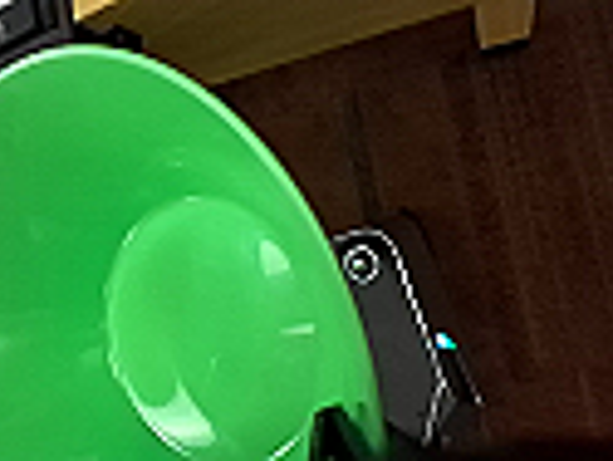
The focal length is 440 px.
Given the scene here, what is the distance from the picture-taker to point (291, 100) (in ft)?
3.483

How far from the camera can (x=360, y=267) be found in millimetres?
697

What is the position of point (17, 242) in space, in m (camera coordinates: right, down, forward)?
(-0.119, 0.005, 0.175)

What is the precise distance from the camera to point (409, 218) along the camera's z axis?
2.908ft

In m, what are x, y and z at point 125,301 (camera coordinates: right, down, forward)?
(-0.080, 0.032, 0.192)

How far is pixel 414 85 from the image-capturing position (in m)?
0.932

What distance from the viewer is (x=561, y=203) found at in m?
0.834

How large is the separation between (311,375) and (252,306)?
0.110 feet

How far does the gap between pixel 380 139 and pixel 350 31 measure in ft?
0.750

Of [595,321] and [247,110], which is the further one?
[247,110]

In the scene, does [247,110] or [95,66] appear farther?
[247,110]

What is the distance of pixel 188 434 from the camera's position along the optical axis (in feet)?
0.602

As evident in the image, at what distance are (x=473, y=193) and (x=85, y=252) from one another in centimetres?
82.9

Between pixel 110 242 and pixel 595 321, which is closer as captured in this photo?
pixel 110 242

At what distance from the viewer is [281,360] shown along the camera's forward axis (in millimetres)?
166

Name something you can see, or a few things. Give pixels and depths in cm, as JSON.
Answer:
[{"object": "tiny blue indicator light", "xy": [443, 335], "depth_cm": 69.1}]

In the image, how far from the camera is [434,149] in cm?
92.2

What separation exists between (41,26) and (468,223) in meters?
0.777
